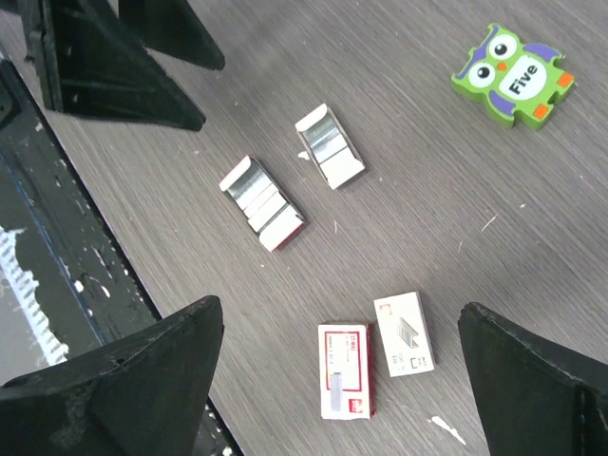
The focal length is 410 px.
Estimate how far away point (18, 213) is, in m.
0.417
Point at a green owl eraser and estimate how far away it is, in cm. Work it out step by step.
Pixel: (510, 78)
Edges: (475, 48), (554, 104)
Span in the image = sqrt((554 - 475)^2 + (104 - 48)^2) = 97 px
Actual span ≈ 6.4 cm
Depth = focal length * actual span / span in the image = 410 * 6.4 / 97 = 27.1 cm
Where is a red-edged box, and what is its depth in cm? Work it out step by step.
Pixel: (345, 351)
Edges: (344, 323), (348, 419)
Span in the image = sqrt((348 - 344)^2 + (419 - 323)^2) = 96 px
Actual span ≈ 7.0 cm
Depth = focal length * actual span / span in the image = 410 * 7.0 / 96 = 29.9 cm
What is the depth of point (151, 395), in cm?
7.3
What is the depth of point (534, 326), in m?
0.276
